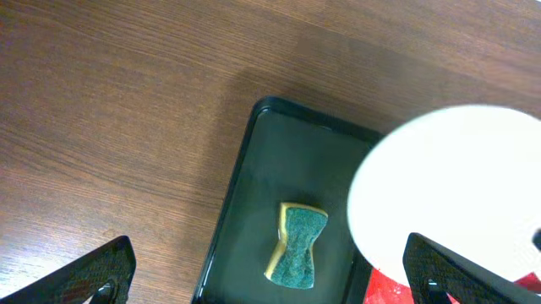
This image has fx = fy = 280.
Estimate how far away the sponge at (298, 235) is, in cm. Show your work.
True size ≈ 9.5 cm
Opposite edges: (287, 287), (306, 205)
Size in pixels = √((306 − 287)² + (287 − 205)²) = 84 px
Distance = focal length × true size / size in pixels = 280 × 9.5 / 84 = 31.7 cm
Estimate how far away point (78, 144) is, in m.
0.322
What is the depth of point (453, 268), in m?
0.071
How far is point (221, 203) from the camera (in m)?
0.338
